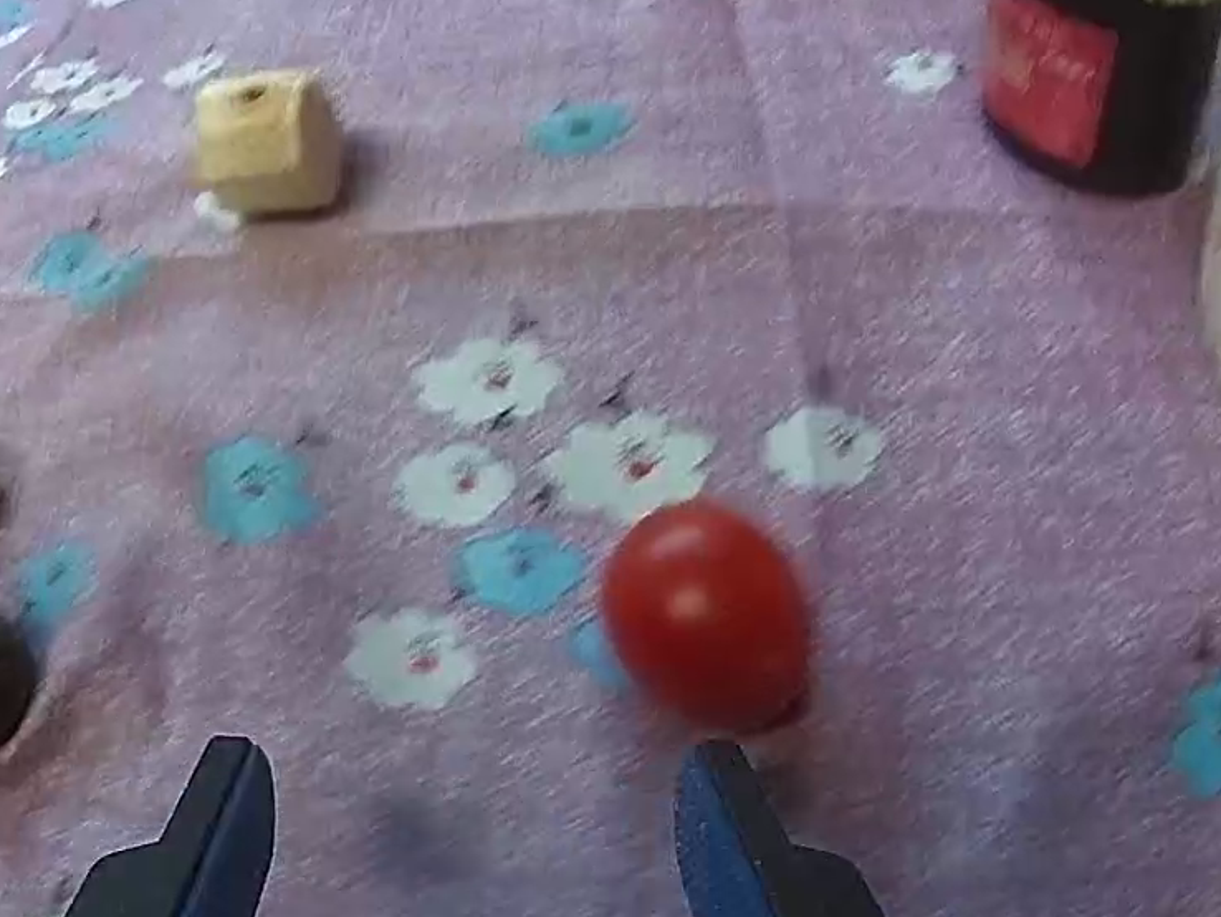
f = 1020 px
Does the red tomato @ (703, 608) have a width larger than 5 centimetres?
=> no
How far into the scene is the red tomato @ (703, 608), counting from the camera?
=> 5.1 inches
